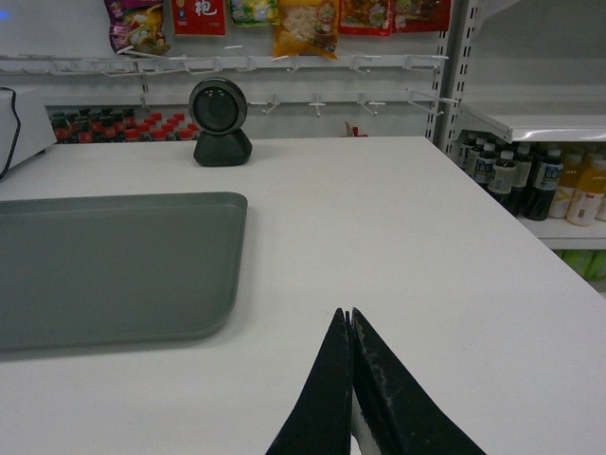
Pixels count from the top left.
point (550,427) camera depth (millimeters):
232
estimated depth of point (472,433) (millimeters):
229
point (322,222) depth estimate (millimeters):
465
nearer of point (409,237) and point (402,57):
point (409,237)
